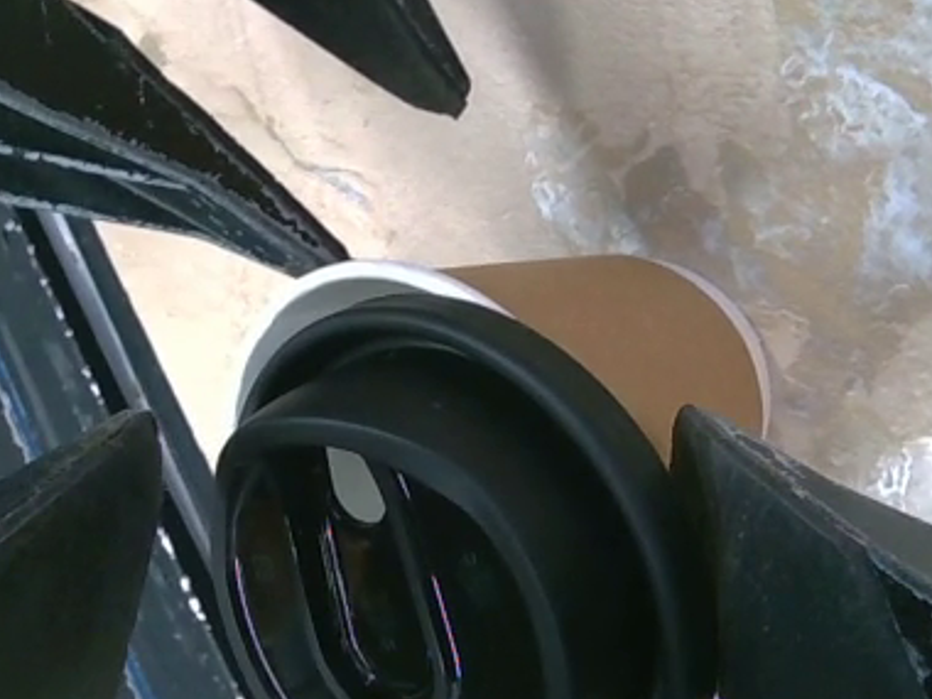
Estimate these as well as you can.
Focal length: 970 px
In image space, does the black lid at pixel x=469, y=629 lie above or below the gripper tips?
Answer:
Below
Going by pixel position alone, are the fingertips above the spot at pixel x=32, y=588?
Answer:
Yes
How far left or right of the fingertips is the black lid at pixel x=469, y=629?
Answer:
Right by 8 mm
